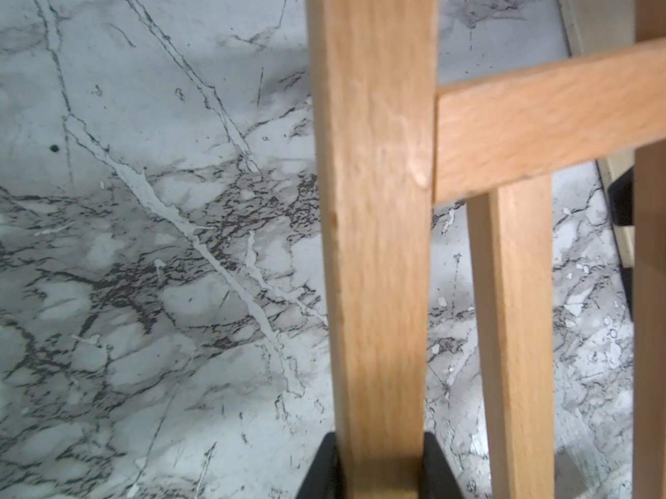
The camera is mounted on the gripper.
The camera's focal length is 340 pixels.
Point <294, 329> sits 16 centimeters from the camera.
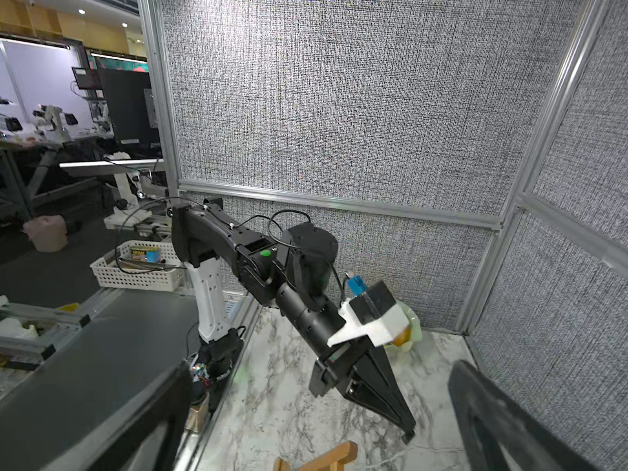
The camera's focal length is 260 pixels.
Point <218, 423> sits 64 centimeters from the camera.
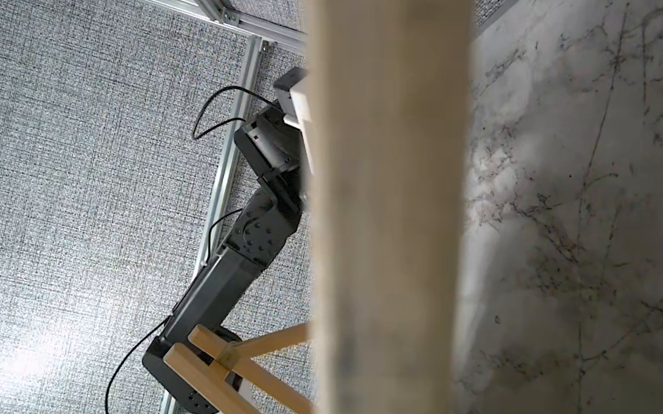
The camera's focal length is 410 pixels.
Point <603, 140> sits 23 centimeters from the camera.
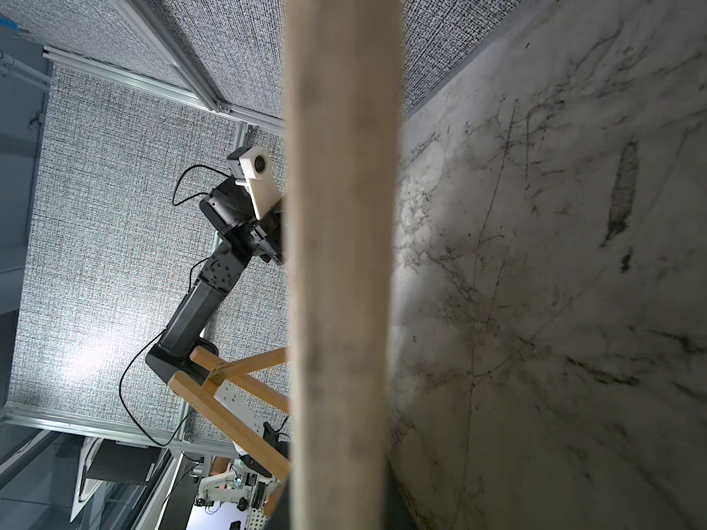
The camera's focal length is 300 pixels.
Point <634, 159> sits 13 centimeters from the camera.
